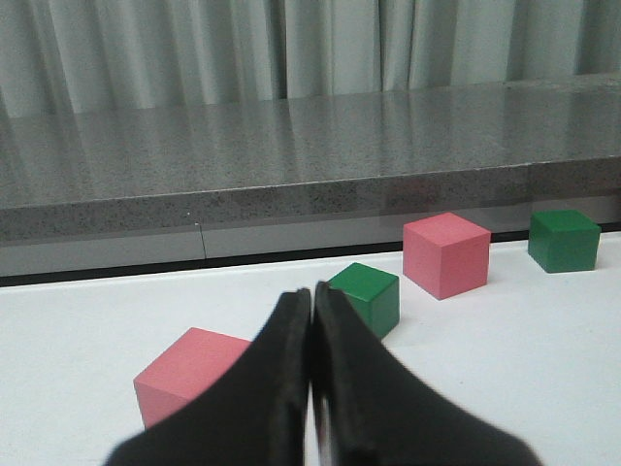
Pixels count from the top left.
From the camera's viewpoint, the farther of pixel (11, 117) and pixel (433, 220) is pixel (11, 117).
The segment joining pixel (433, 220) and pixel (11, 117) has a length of 104.6 cm.
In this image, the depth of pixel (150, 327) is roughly 46.4 cm.
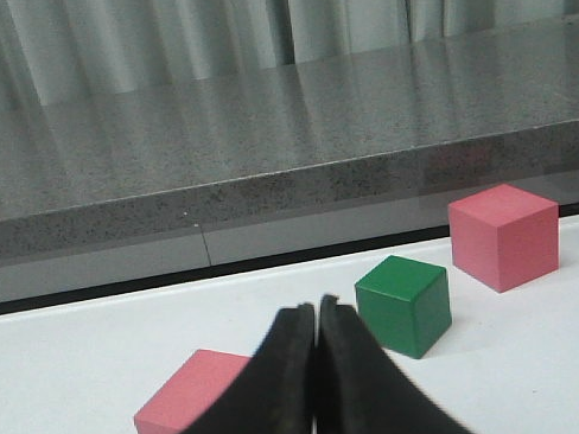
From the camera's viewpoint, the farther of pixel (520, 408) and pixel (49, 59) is pixel (49, 59).
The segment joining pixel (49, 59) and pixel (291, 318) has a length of 111.6 cm.
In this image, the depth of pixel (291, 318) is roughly 11.1 cm.
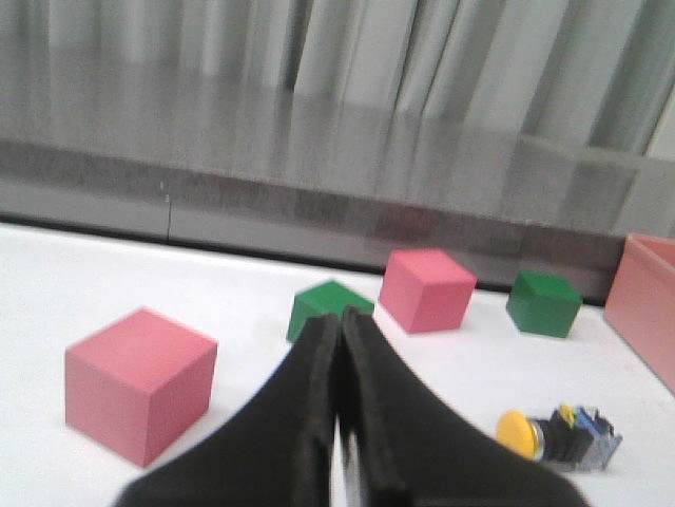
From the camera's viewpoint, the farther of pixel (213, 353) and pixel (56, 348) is pixel (56, 348).
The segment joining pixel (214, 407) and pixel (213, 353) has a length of 5.3 cm.
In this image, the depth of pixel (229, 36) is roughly 104.8 cm.
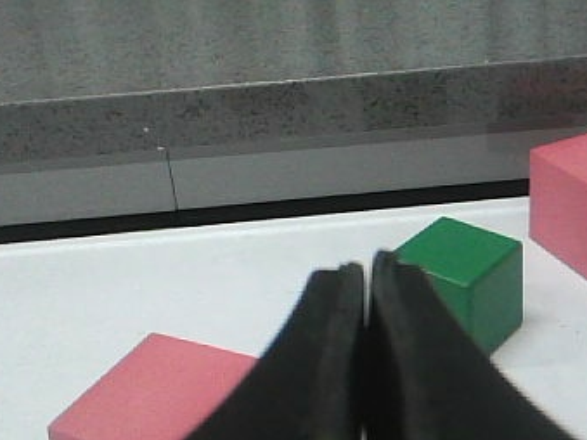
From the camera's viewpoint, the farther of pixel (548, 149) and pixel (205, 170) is pixel (205, 170).
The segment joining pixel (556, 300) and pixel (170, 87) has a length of 26.3 cm.
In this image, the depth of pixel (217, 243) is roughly 55.3 cm.
